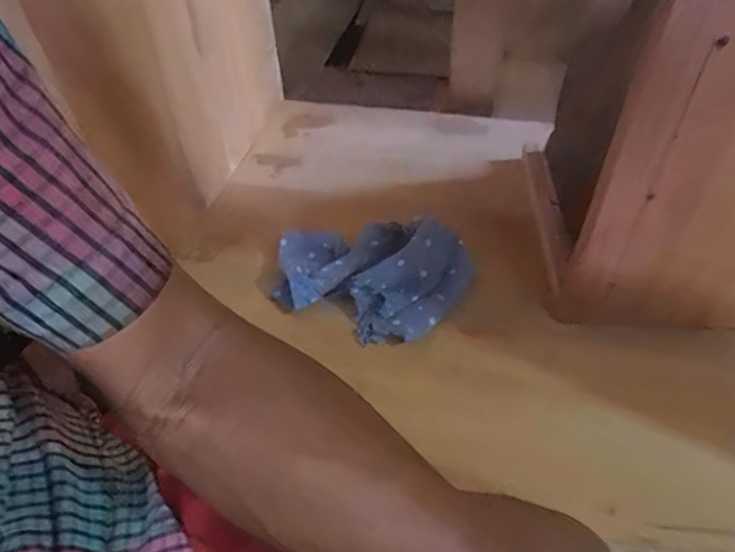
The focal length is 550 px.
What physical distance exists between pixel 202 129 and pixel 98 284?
0.44 meters

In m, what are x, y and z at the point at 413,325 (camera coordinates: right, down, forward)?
(0.042, 0.045, 0.498)

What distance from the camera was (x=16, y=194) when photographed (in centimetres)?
17.8

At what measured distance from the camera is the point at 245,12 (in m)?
0.66

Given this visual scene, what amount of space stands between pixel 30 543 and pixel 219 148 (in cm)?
46.0

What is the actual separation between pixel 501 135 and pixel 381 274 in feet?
1.14

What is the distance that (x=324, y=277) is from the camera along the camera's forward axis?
1.685ft

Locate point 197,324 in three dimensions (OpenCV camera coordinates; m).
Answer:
(-0.070, 0.020, 0.228)

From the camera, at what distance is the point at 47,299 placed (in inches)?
7.41

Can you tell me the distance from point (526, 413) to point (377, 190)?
33.2 centimetres

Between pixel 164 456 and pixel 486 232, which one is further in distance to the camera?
pixel 486 232

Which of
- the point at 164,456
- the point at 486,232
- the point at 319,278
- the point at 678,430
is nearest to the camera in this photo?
the point at 164,456

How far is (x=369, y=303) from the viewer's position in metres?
0.51

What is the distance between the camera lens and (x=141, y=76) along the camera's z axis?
1.629 feet

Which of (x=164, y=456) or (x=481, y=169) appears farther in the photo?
(x=481, y=169)

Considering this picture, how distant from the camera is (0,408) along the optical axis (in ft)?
1.02

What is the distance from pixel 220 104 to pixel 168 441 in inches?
19.45

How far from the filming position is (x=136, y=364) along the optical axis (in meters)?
0.22

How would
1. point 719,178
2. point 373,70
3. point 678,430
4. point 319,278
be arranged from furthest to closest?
point 373,70 → point 319,278 → point 678,430 → point 719,178

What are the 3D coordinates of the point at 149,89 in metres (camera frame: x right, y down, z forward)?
(-0.200, -0.171, 0.505)

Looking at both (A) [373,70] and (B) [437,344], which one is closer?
(B) [437,344]

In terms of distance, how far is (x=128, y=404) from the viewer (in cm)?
22.3

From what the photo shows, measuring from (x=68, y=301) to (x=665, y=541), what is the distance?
399mm
